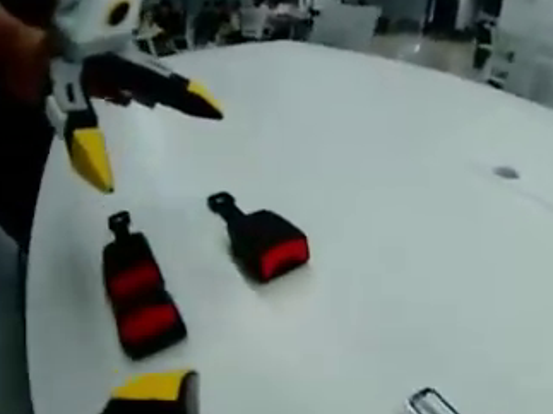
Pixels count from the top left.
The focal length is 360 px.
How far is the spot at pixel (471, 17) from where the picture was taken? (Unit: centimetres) Somewhere near 449.8 centimetres.
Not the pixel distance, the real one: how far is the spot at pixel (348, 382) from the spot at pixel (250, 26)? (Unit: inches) 216.7 inches or so.
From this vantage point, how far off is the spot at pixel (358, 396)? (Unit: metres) 0.198 metres, roughly.
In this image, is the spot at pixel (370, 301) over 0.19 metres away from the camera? yes
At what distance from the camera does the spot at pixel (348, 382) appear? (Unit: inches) Maybe 8.2 inches.
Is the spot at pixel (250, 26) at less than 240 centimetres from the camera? no
